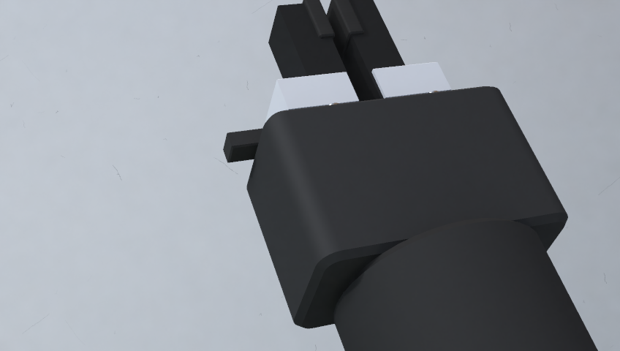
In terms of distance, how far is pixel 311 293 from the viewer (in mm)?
288

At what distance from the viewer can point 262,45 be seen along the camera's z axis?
1488mm

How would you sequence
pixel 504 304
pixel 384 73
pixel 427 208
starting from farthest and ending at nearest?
pixel 384 73, pixel 427 208, pixel 504 304

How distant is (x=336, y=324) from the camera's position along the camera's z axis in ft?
0.97

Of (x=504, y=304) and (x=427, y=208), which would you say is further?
(x=427, y=208)

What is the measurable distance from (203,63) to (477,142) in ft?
3.92

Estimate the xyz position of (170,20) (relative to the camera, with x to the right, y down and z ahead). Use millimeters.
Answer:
(-202, -226, 1503)

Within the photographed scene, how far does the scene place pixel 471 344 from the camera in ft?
0.84

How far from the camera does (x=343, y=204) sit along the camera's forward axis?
285mm

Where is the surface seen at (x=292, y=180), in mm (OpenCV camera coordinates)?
(-5, 2, 290)

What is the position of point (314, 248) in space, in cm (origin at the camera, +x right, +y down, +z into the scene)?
(0.1, 2.0, 27.9)

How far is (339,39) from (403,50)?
115.0cm

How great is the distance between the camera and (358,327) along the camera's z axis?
0.915ft

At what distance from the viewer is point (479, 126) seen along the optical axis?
31.3 cm

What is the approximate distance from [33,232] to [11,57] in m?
0.27

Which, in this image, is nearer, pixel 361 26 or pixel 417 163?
pixel 417 163

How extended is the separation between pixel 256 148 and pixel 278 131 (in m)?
0.02

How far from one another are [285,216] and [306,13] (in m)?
0.08

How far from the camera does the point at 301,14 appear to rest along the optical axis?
34.4 cm

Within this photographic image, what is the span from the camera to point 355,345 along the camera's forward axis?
0.28 m

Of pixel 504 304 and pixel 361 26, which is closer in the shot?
pixel 504 304

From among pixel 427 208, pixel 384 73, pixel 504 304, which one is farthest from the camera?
pixel 384 73

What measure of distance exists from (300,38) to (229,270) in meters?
1.04
